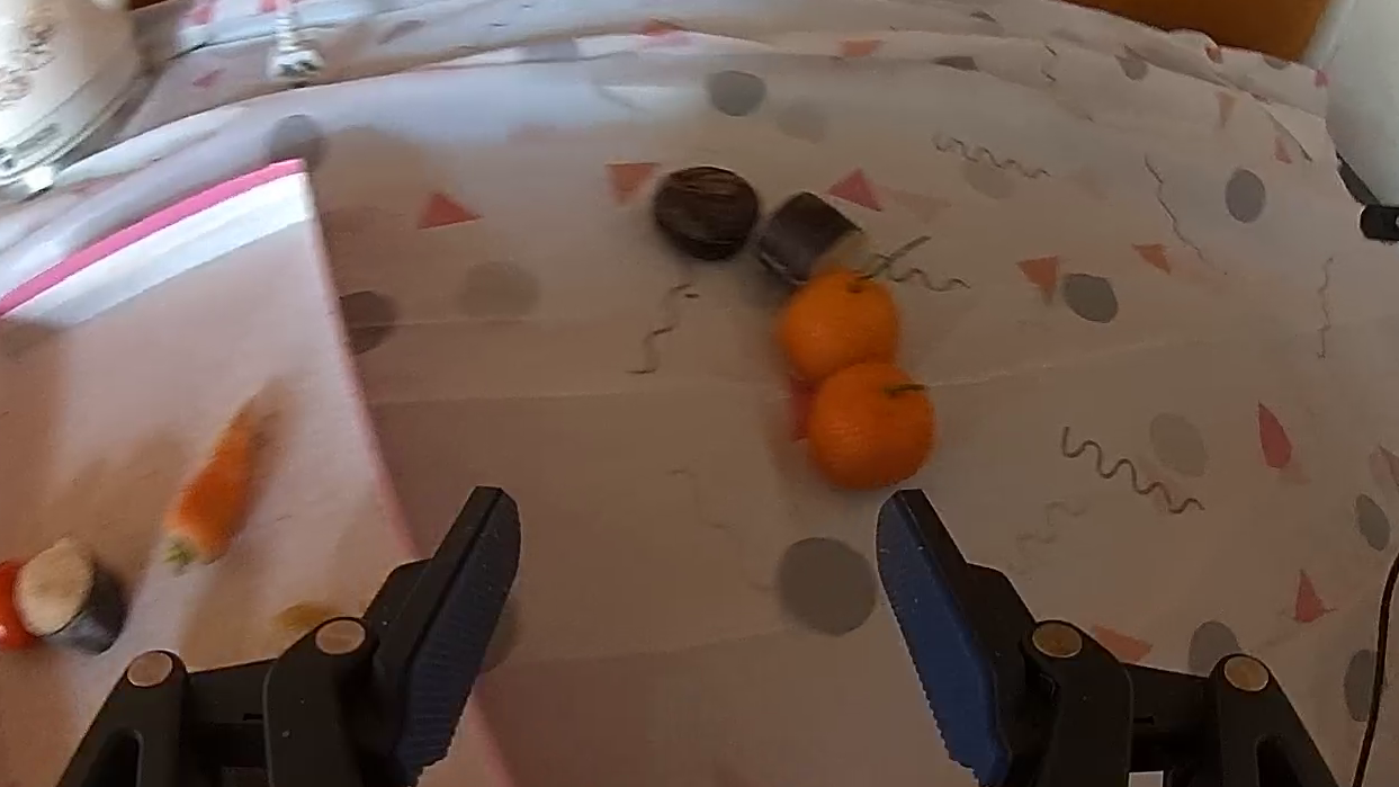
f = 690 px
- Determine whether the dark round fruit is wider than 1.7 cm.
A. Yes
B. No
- A
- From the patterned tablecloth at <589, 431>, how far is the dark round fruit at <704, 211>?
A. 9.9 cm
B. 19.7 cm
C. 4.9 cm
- A
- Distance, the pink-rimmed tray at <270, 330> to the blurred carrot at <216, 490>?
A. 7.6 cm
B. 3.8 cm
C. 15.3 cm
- A
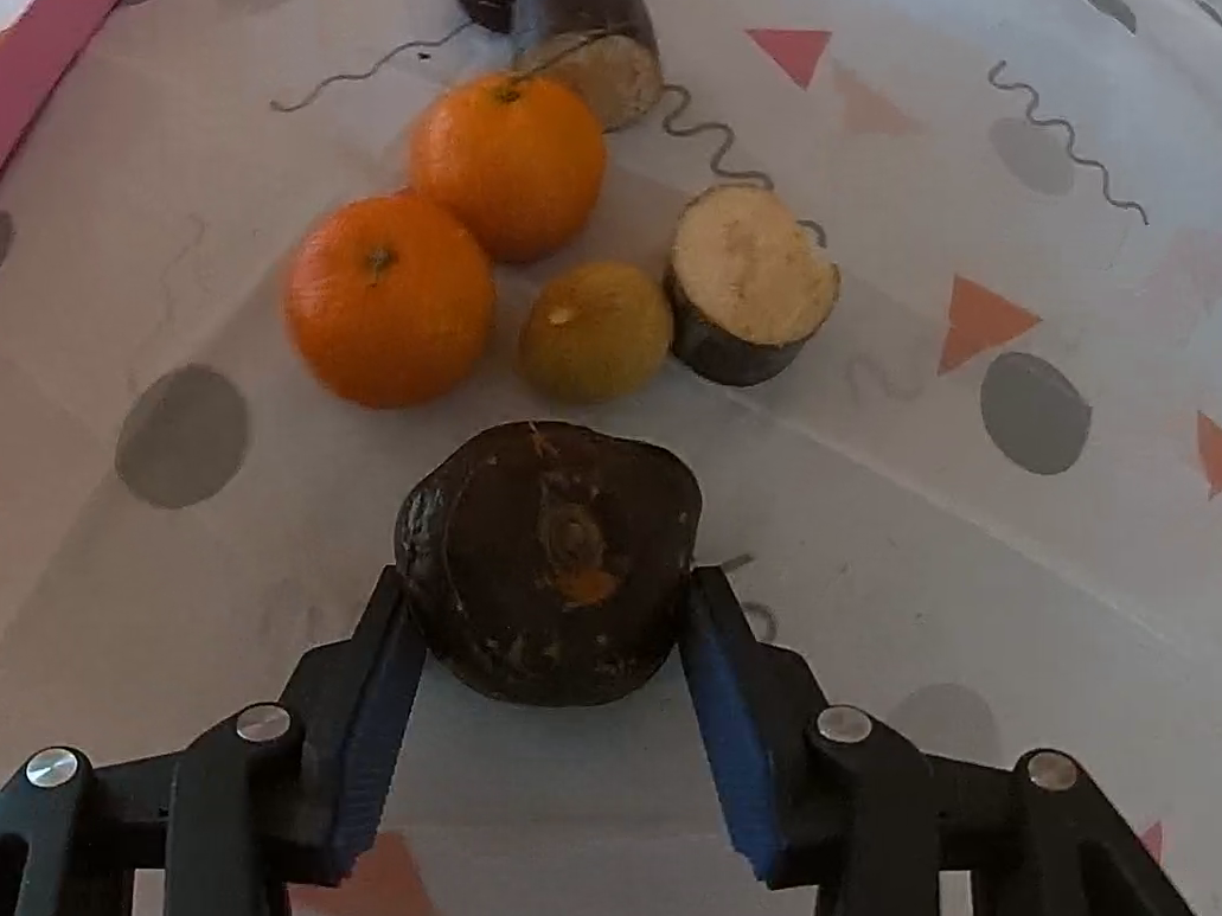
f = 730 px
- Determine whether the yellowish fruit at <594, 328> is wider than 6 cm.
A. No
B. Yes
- A
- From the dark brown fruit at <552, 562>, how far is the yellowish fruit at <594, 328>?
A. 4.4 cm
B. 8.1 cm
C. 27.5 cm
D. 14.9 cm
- A
